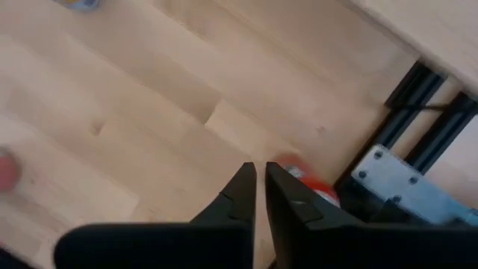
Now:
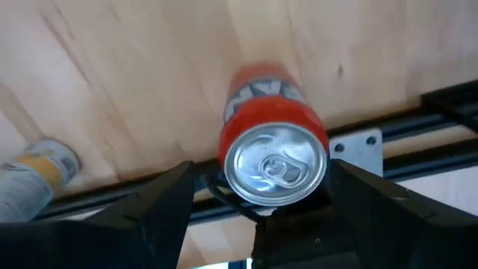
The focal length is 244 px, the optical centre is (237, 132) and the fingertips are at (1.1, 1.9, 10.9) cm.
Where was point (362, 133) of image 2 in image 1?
[369, 154]
